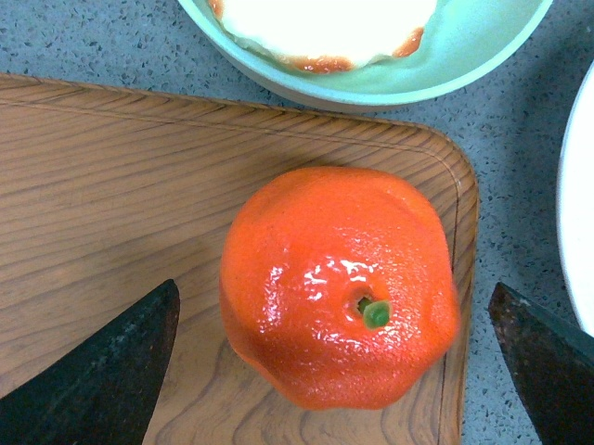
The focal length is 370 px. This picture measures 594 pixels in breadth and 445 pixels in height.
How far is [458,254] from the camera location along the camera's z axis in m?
0.155

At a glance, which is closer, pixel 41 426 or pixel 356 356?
pixel 41 426

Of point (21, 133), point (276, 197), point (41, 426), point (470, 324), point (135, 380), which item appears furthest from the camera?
point (470, 324)

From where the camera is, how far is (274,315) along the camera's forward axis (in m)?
0.091

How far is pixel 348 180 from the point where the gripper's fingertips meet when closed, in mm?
32

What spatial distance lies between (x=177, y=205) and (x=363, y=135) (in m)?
0.080

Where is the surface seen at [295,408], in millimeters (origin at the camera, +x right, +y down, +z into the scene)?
(0, 72, 147)

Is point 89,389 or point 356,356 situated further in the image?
point 356,356

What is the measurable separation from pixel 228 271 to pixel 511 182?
0.143m

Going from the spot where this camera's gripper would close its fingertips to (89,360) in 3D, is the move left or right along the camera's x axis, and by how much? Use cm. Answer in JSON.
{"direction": "left", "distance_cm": 4.9}

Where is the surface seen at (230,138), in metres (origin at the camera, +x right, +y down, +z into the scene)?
(-0.026, -0.036, 0.148)

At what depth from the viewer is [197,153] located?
0.146m

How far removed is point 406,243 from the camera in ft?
0.310

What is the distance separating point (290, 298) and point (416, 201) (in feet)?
0.149

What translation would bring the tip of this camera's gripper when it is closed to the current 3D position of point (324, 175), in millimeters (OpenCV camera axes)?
(-2, -33, 2)

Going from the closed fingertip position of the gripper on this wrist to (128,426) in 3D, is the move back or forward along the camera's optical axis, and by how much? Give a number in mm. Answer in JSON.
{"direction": "back", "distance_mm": 24}

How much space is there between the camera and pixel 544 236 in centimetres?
17.2

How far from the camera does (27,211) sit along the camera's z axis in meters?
0.139

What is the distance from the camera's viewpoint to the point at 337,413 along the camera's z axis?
5.87 inches

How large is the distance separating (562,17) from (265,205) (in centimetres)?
18.5

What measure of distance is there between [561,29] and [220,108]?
0.170m

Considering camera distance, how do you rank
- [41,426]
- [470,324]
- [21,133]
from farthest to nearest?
[470,324]
[21,133]
[41,426]

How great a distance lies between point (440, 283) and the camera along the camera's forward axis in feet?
0.316

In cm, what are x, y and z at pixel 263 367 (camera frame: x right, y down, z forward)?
(-0.9, 3.7, 9.8)

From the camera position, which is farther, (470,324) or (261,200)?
(470,324)

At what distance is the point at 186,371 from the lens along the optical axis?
0.144 m

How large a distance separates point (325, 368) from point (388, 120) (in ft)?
0.368
